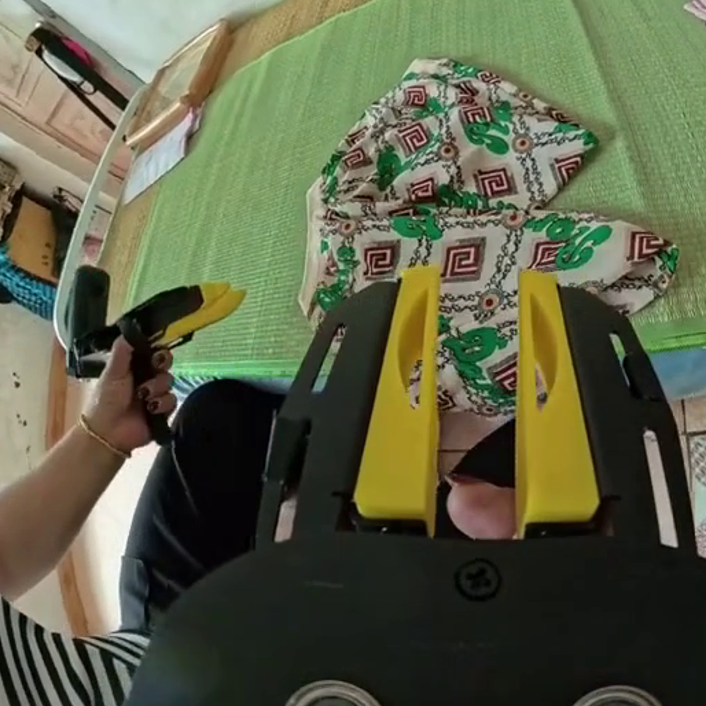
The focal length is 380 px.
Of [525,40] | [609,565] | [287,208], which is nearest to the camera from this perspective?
[609,565]

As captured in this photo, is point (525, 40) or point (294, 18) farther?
point (294, 18)

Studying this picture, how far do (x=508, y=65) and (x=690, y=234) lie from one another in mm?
350

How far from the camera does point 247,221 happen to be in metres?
0.65

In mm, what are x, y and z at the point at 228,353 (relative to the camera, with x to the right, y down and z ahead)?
(-191, 5, 594)

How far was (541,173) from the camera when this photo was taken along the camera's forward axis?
0.36 m

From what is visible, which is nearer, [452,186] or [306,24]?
[452,186]

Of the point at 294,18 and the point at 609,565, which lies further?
the point at 294,18

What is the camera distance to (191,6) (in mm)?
884

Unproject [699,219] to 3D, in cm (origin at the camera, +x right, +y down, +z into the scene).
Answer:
(32.9, -12.2, 25.0)

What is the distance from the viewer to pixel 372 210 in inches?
18.94

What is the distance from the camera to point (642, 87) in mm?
290

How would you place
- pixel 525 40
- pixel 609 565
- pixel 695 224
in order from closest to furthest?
1. pixel 609 565
2. pixel 695 224
3. pixel 525 40

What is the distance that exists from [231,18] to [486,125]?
1080 mm

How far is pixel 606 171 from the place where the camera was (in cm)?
31.4

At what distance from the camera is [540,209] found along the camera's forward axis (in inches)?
14.12

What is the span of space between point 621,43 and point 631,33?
2.7cm

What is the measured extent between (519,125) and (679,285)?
0.27 metres

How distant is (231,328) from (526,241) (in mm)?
450

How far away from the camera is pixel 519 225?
35.8cm

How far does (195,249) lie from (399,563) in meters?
0.79

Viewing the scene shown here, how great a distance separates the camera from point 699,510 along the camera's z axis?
1.978 feet

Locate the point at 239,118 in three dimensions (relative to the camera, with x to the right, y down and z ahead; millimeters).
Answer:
(-288, -498, 770)
